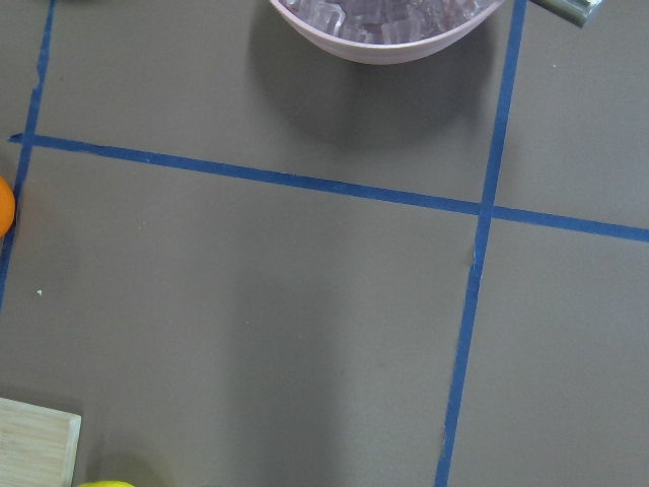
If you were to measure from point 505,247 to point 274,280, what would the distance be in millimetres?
196

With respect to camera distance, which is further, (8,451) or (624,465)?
(8,451)

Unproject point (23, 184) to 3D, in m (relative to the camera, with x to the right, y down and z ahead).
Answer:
(-0.270, -0.052, 0.419)

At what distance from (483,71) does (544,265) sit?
0.556ft

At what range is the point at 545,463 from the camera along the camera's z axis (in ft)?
1.248

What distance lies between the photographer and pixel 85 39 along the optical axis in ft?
1.376

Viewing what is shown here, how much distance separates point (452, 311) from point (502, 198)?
0.103 meters

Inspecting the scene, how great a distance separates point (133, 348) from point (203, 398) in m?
0.075

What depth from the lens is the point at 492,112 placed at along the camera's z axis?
0.391m

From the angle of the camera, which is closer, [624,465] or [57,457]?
[624,465]

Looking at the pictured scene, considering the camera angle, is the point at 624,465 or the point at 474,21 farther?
the point at 624,465

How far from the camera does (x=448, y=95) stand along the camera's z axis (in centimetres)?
39.5

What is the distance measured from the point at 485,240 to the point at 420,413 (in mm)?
153

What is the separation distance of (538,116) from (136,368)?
40.4 centimetres

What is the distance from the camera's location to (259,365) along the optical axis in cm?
40.0

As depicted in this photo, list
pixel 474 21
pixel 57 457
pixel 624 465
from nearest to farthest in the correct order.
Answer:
1. pixel 474 21
2. pixel 624 465
3. pixel 57 457

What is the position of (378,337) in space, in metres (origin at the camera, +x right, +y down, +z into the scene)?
(0.045, 0.080, 0.393)

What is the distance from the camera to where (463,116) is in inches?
15.48

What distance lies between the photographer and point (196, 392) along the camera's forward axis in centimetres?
40.3

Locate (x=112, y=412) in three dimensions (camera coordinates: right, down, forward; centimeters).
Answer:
(-18.5, 14.9, 40.7)

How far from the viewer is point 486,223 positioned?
38.9cm

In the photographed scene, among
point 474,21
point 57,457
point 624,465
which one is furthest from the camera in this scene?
point 57,457

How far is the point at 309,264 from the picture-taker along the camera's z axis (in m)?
0.399
